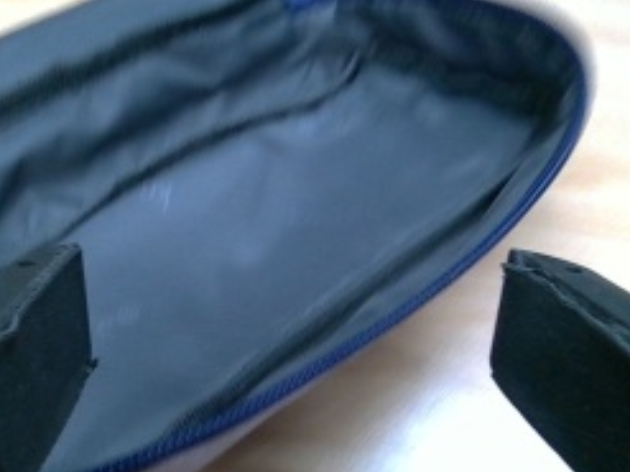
The spot at pixel (508, 424) and the spot at pixel (422, 179): which is further from the camera?
spot at pixel (422, 179)

How far away does the pencil case @ (241, 225) sit from the point where this was shot (centimetres)? Leave out the unit.
18.7

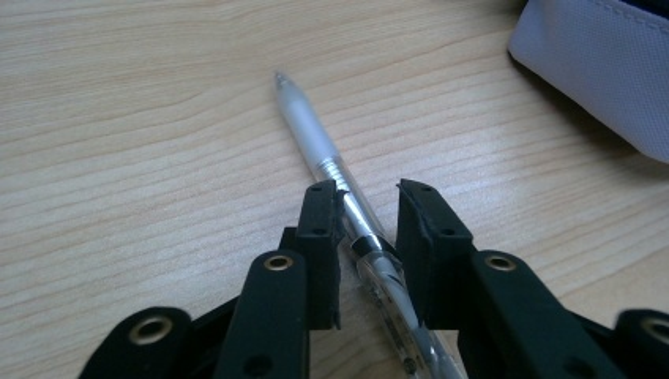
The spot at pixel (639, 171) and the pen @ (332, 168): which is further from the camera?
spot at pixel (639, 171)

How far away does the spot at pixel (27, 92) sit from the point where this was shot (centimetres)? Leave out the unit.
14.7

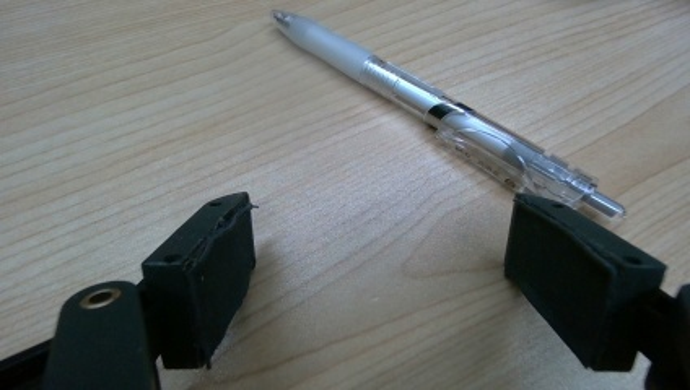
The spot at pixel (366, 54) and the spot at pixel (433, 320): which is further from the camera?
spot at pixel (366, 54)

How far away does the spot at pixel (427, 46) sit from the point where this was shot (centimetres)? Leave out the unit.
15.1

